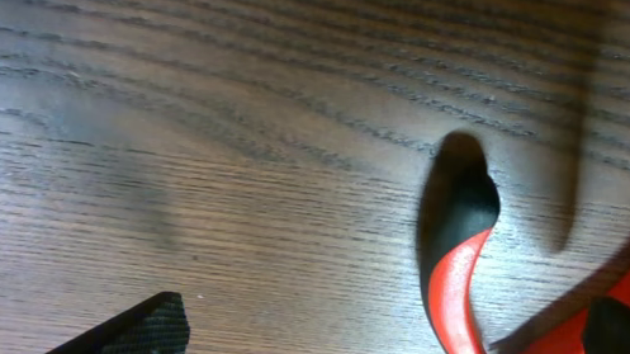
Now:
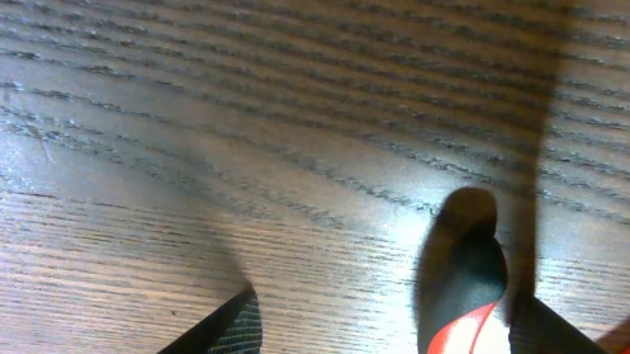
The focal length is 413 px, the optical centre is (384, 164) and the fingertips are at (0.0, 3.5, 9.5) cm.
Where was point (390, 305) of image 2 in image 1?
[394, 246]
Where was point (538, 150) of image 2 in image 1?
[524, 91]
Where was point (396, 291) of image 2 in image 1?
[399, 232]
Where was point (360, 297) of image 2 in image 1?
[366, 239]
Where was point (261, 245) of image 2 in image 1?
[277, 188]
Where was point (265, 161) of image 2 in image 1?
[281, 106]
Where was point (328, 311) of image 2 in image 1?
[338, 253]
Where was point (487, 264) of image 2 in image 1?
[481, 194]
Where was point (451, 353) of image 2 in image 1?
[451, 281]
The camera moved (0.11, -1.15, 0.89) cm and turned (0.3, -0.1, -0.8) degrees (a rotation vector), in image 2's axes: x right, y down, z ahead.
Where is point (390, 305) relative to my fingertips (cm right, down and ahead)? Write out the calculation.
In image 1: (394, 246)
Lens distortion: small
With the camera's turn undone = (394, 246) rotated by (-0.3, 0.1, 0.8) degrees = (394, 248)
Shift in y = 248 - 305 = -57 px
Pixels from centre = 248 - 164 = 84 px
Depth = (focal length × move down - pixels from centre × move ahead) / shift = (413 × (-1.15) - 84 × 0.89) / (-57) = (-474.95 - 74.76) / (-57) = -549.71 / (-57) = 9.6 cm
Right of the camera = (x - centre x) × depth / focal length = (390 - 384) × 9.6 / 413 = 0.1 cm
Down from the camera = (y - centre y) × depth / focal length = (305 - 164) × 9.6 / 413 = 3.3 cm
From the fingertips = (right, down, depth) - fingertips = (0.1, 3.3, 9.6) - (0.0, 3.5, 9.5) = (0.1, -0.2, 0.1) cm
Between the fingers? yes
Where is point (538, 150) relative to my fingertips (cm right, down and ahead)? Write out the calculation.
In image 1: (524, 91)
Lens distortion: small
With the camera's turn undone = (524, 91) rotated by (-0.3, 0.1, 0.8) degrees = (526, 95)
Shift in y = 95 - 150 = -55 px
Pixels from centre = 95 - 164 = -69 px
Depth = (focal length × move down - pixels from centre × move ahead) / shift = (413 × (-1.15) - (-69) × 0.89) / (-55) = (-474.95 - (-61.41)) / (-55) = -413.54 / (-55) = 7.5 cm
Right of the camera = (x - centre x) × depth / focal length = (538 - 384) × 7.5 / 413 = 2.8 cm
Down from the camera = (y - centre y) × depth / focal length = (150 - 164) × 7.5 / 413 = -0.3 cm
From the fingertips = (right, down, depth) - fingertips = (2.8, -0.3, 7.5) - (0.0, 3.5, 9.5) = (2.8, -3.8, -2.0) cm
Between the fingers? no
